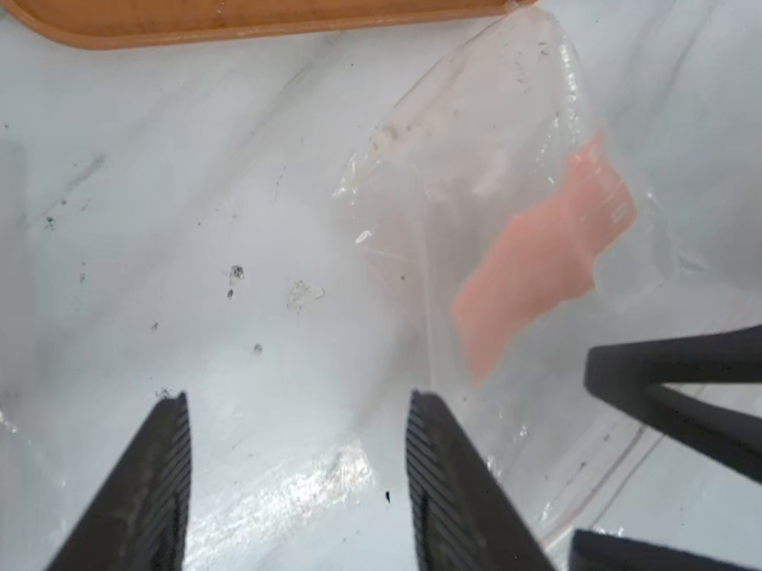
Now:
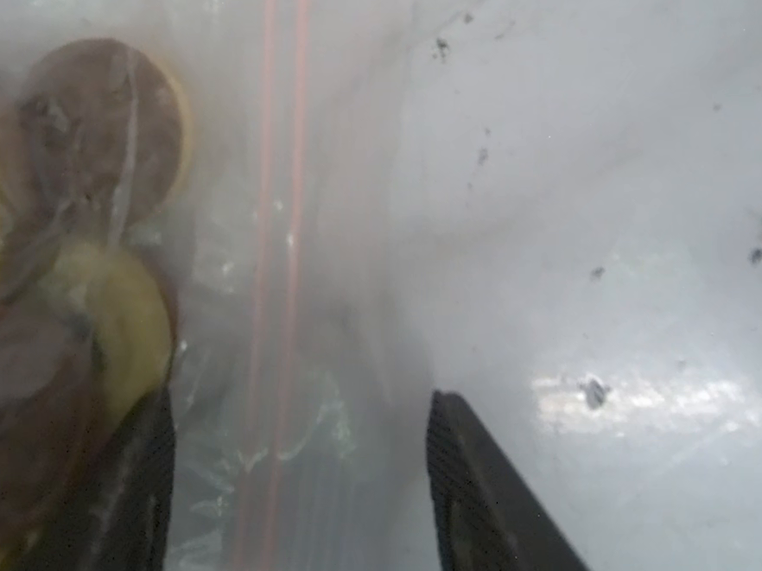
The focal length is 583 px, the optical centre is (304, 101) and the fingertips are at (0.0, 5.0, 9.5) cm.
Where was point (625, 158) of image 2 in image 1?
[159, 260]
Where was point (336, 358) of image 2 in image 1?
[8, 427]
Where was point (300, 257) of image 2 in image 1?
out of view
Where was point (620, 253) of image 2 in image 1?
[164, 312]
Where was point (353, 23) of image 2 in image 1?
out of view
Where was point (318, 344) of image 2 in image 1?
out of view
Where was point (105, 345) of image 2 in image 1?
out of view
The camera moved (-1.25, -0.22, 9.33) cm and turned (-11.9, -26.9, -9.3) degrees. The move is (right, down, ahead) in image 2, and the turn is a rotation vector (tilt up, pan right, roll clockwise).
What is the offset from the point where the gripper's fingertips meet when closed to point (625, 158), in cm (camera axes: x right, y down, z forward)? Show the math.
Match in image 1: (159, 260)
Lens distortion: small
With the camera's turn undone = (159, 260) rotated by (11.9, 26.9, 9.3) degrees = (425, 130)
Shift in x = 425 − 625 = -200 px
Pixels from centre = 425 − 304 = 121 px
Depth = (focal length × move right − pixels from centre × move ahead) / shift = (583 × (-1.25) − 121 × 9.33) / (-200) = (-728.75 − 1128.93) / (-200) = -1857.68 / (-200) = 9.3 cm
Right of the camera = (x − centre x) × depth / focal length = (625 − 304) × 9.3 / 583 = 5.1 cm
Down from the camera = (y − centre y) × depth / focal length = (158 − 101) × 9.3 / 583 = 0.9 cm
From the fingertips = (right, down, depth) − fingertips = (5.1, 0.9, 9.3) − (0.0, 5.0, 9.5) = (5.1, -4.1, -0.2) cm
Would the fingertips close on that exact spot? no
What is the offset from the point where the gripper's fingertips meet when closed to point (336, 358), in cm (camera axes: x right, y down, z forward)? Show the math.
Match in image 1: (8, 427)
Lens distortion: small, but non-square pixels can throw off triangulation
Depth by eye ≈ 10.1 cm
Right of the camera ≈ 0.6 cm
Down from the camera ≈ 4.2 cm
From the fingertips = (right, down, depth) − fingertips = (0.6, 4.2, 10.1) − (0.0, 5.0, 9.5) = (0.6, -0.8, 0.6) cm
Would the fingertips close on that exact spot? maybe
